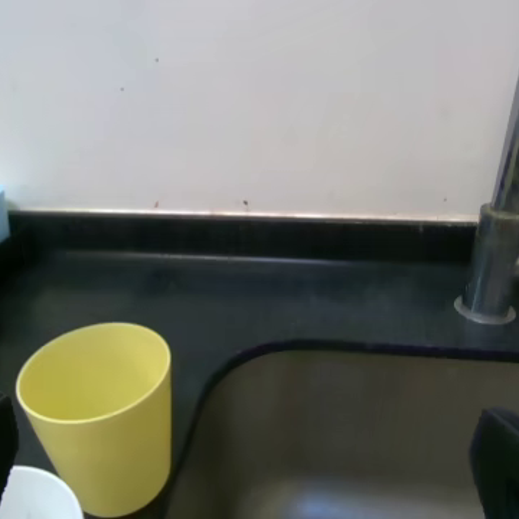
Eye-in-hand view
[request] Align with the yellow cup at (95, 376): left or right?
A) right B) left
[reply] B
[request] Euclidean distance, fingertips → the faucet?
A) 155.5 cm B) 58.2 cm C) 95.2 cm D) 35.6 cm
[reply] D
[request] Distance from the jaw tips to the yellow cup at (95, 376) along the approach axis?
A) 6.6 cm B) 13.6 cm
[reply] B
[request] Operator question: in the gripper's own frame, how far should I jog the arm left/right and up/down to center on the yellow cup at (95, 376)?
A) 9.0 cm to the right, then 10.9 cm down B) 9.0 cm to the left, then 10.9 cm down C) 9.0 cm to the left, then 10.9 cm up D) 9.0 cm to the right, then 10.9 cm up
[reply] B
